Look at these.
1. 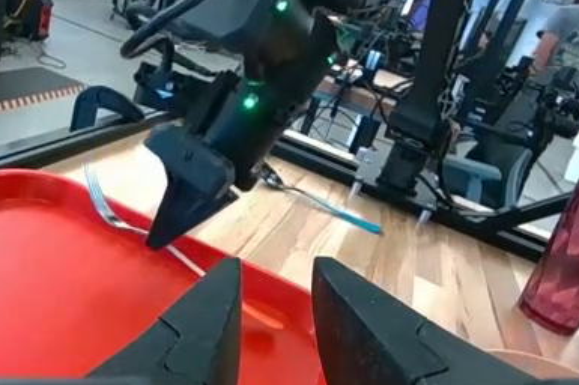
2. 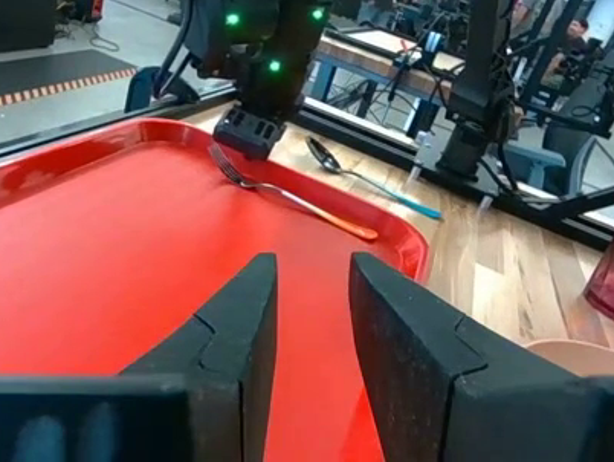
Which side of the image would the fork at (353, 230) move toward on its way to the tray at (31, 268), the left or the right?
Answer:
left
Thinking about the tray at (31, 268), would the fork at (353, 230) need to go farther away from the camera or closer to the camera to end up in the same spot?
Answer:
closer
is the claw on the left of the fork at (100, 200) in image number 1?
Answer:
no
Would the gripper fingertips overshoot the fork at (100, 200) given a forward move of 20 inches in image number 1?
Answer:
yes
